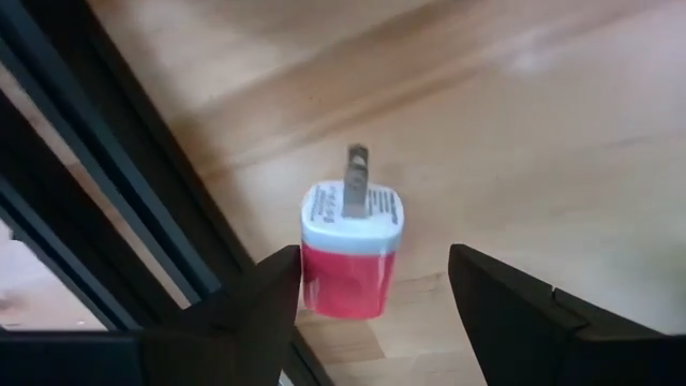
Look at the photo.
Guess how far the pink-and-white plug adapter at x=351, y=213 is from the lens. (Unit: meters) 0.105 m
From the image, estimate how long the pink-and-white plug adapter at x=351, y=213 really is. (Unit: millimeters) 56 mm
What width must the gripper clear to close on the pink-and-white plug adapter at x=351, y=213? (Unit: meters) 0.029 m
